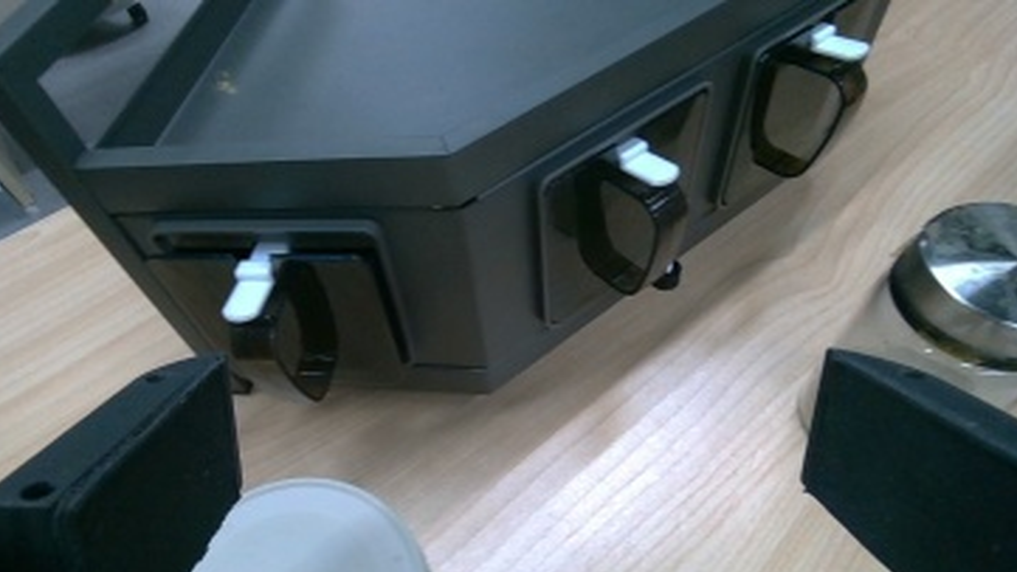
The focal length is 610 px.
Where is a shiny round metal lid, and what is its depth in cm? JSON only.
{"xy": [970, 277], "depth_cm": 16.8}
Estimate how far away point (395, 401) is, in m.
0.271
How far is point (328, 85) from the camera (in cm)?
22.5
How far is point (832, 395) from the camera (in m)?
0.086
